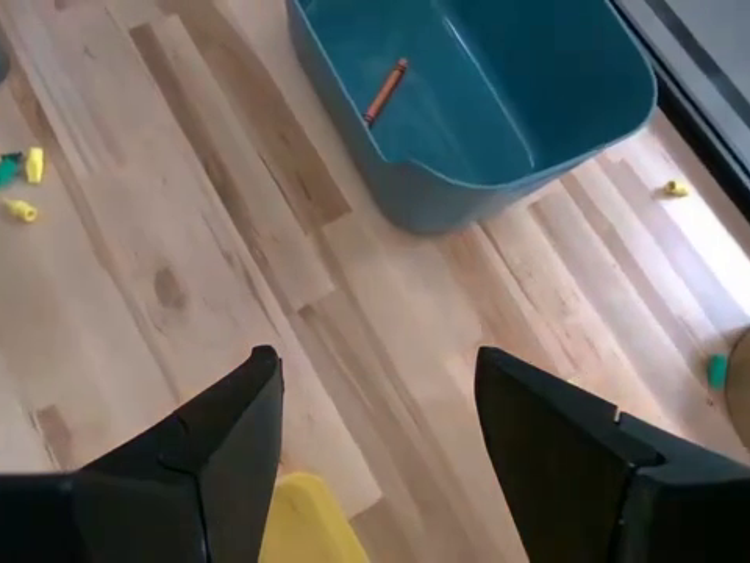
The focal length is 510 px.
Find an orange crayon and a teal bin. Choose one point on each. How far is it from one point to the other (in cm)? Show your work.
Orange crayon: at (397, 72), depth ≈ 44.1 cm
Teal bin: at (525, 91), depth ≈ 43.0 cm
Offset in the image plane ≈ 11.0 cm
Depth offset = 44.1 - 43.0 = 1.1 cm
Distance = sqrt(offset in the image plane^2 + depth offset^2) = sqrt(11.0^2 + 1.1^2) = 11.1 cm
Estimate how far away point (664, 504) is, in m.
0.053
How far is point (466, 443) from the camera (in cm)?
36.8
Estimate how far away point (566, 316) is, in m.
0.406
